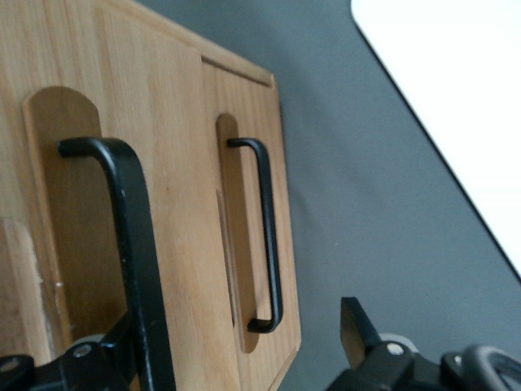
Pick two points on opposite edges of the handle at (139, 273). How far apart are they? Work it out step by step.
True size ≈ 9.6 cm
Endpoints: (92, 138), (172, 367)
Apparent size = sqrt((172 - 92)^2 + (367 - 138)^2) = 243 px
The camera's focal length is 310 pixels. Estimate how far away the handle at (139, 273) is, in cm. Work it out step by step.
Depth = focal length * true size / apparent size = 310 * 9.6 / 243 = 12.2 cm
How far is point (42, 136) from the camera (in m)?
0.13
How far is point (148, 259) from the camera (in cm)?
12.0
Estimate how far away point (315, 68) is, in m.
0.35
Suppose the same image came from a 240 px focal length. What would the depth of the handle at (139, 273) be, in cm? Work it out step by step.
Depth = focal length * true size / apparent size = 240 * 9.6 / 243 = 9.5 cm
